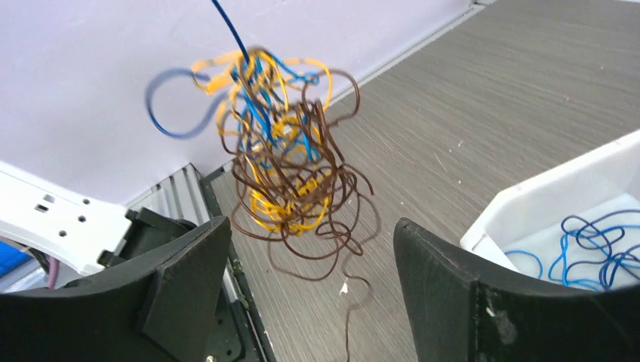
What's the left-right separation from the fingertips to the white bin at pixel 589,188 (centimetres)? 25.3 right
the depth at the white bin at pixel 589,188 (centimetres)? 29.4
